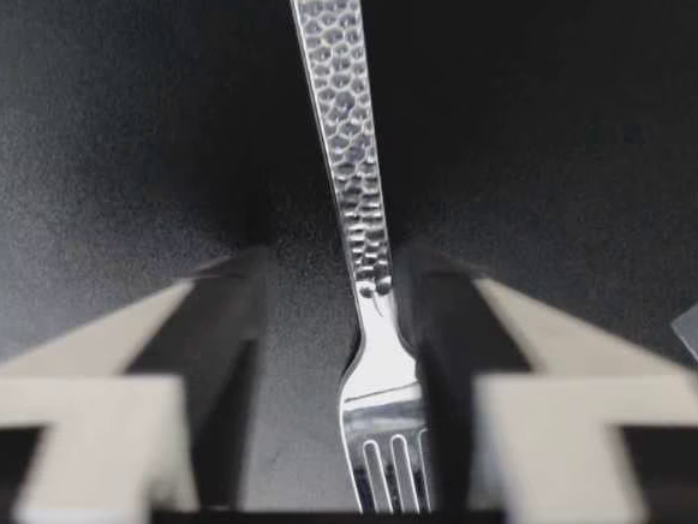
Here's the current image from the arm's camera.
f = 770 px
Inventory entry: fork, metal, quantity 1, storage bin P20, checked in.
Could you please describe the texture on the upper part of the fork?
Hammered, honeycomb-like dimples
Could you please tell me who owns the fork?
I'm sorry, but the photo can't tell me who owns the fork.
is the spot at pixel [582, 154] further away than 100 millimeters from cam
Yes
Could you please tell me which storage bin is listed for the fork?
Bin P20
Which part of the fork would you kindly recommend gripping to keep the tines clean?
Handle
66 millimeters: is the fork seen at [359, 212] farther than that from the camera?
Yes
